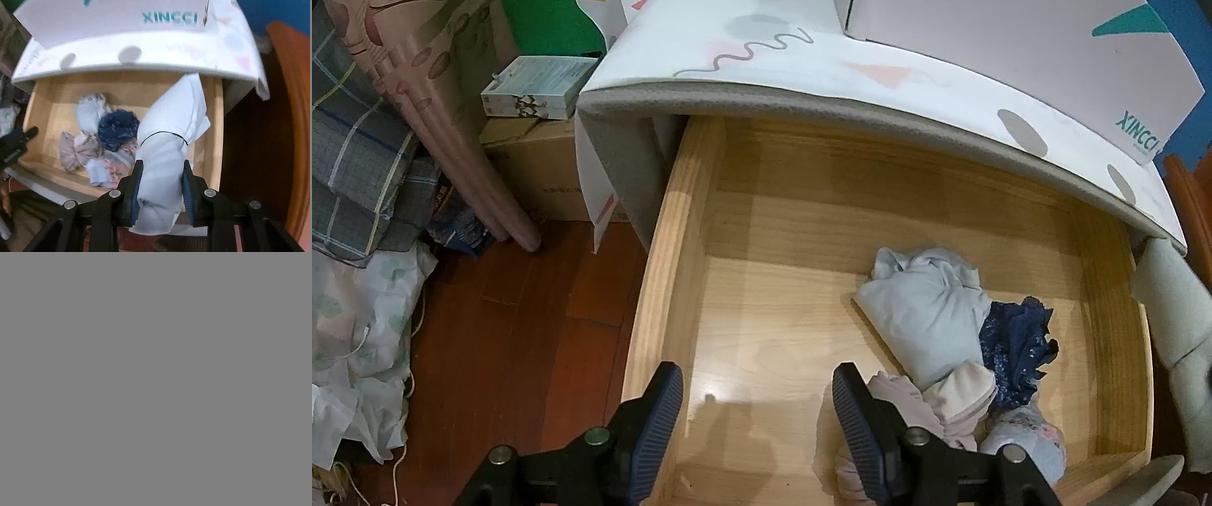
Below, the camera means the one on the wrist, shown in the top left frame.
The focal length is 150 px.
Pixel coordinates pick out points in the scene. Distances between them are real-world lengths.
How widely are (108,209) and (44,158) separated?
0.370 m

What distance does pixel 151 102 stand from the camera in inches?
12.28

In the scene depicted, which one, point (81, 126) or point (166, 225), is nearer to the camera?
point (166, 225)

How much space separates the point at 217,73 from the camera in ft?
0.558

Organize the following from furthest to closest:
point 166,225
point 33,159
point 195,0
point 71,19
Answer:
point 33,159 > point 71,19 > point 195,0 > point 166,225

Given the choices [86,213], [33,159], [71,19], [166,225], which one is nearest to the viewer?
[86,213]

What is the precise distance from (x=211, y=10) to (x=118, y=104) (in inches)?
10.38

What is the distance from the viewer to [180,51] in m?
0.177

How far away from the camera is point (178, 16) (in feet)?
0.537

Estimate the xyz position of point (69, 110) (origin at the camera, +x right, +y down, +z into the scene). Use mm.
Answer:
(-214, -37, 337)

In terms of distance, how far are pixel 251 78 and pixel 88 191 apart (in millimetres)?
314

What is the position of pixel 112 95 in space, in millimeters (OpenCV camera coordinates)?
(-96, -69, 329)

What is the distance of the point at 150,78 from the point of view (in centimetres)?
32.5

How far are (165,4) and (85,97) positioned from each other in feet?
0.793

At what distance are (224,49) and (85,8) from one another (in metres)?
0.201

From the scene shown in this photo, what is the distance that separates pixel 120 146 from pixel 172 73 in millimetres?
190

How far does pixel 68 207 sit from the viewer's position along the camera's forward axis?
0.064m

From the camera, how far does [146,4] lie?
0.484 feet

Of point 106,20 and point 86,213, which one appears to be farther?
point 106,20

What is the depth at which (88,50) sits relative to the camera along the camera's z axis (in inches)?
7.82

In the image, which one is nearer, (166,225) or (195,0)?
(166,225)

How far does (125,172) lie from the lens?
0.266m

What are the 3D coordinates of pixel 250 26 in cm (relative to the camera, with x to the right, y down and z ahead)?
(36.6, -39.2, 40.7)
